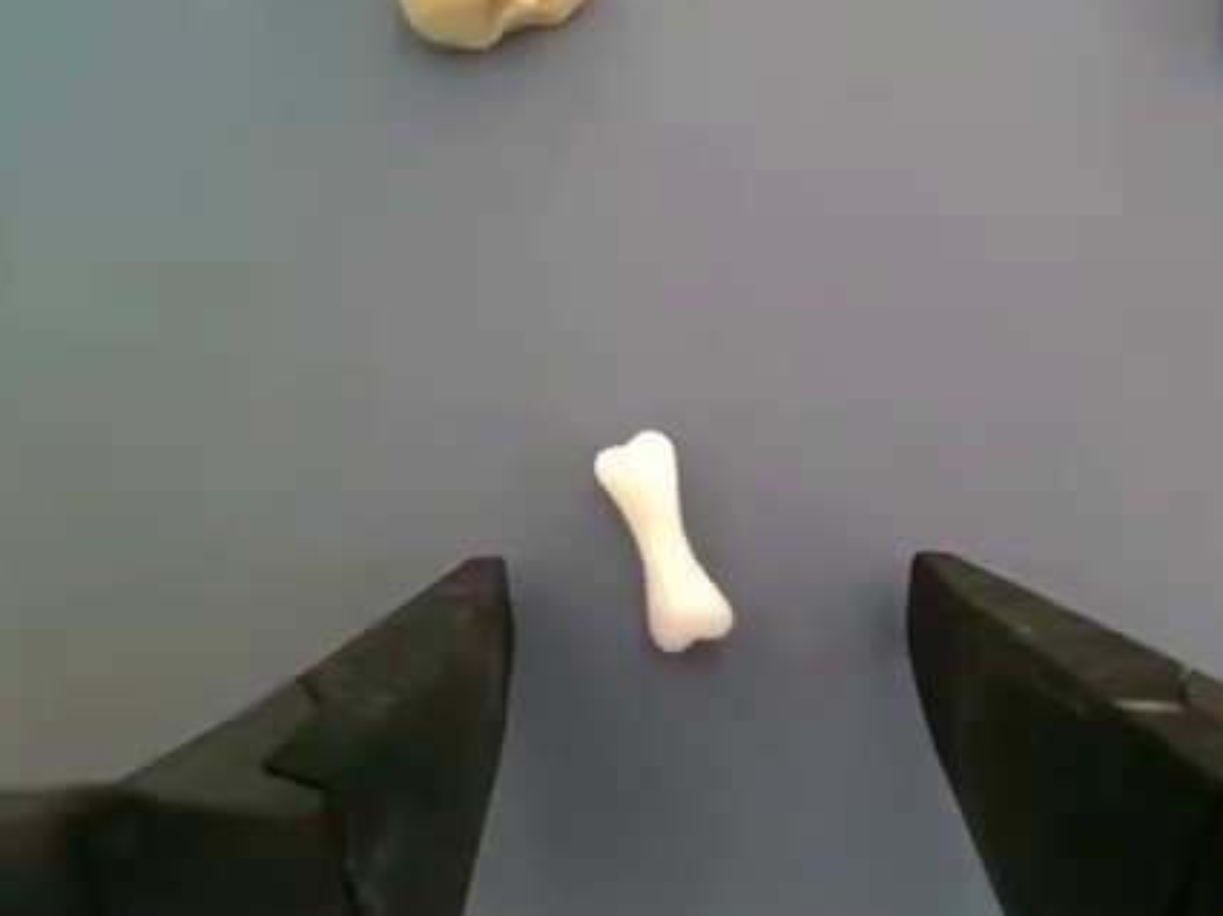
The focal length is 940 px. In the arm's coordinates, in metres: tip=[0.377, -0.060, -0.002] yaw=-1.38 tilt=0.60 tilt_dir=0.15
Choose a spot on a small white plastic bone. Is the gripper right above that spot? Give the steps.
Small white plastic bone: at (664, 538)
Spot straight below the gripper: (701, 612)
Offset right in the picture: about -0.005 m
Offset up in the picture: about 0.008 m
Picture right, in the arm's axes = (cos(yaw), sin(yaw)) = (cos(-1.38), sin(-1.38)) = (0.190, -0.982)
Picture up, in the arm's axes = (-sin(yaw), cos(yaw)) = (0.982, 0.190)
Move = offset right * picture right + offset up * picture up = -0.005 * (0.190, -0.982) + 0.008 * (0.982, 0.190) = (0.007, 0.006) m
Goal = tip + move = (0.377, -0.060) + (0.007, 0.006) = (0.384, -0.054) m
Length of the move = sqrt(0.007^2 + 0.006^2) = 0.009 m
Lined up (within 0.02 m)? 0.009 < 0.02, so yes
